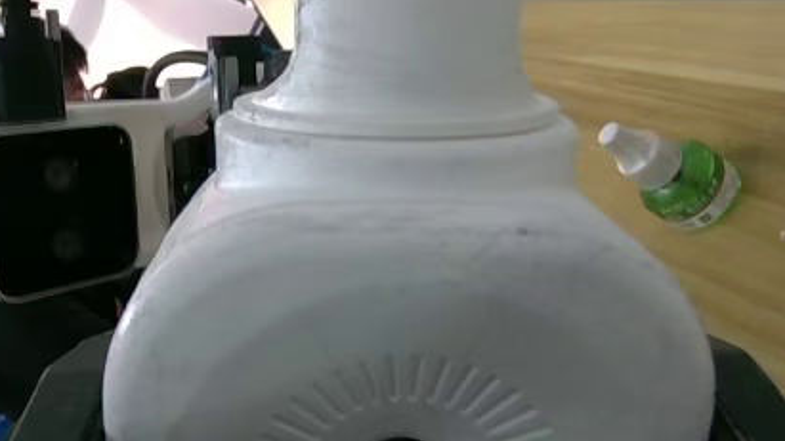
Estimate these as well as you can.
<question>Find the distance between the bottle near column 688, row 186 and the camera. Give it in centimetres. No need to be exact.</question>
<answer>40 cm.</answer>
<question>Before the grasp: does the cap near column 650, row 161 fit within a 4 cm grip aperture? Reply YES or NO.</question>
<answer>YES.</answer>
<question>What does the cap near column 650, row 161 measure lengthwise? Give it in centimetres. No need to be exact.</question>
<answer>4 cm.</answer>
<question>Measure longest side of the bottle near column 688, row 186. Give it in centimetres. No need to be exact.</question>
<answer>8 cm.</answer>
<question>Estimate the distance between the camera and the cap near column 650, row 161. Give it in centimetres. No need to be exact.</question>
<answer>39 cm.</answer>
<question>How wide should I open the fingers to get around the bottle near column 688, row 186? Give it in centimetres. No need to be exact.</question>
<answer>4 cm.</answer>
